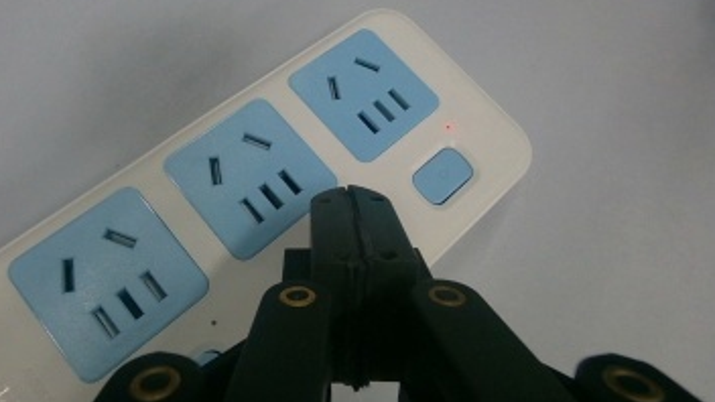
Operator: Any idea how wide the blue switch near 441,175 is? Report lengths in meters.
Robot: 0.011 m
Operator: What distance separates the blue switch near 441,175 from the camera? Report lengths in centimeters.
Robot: 12.4 cm
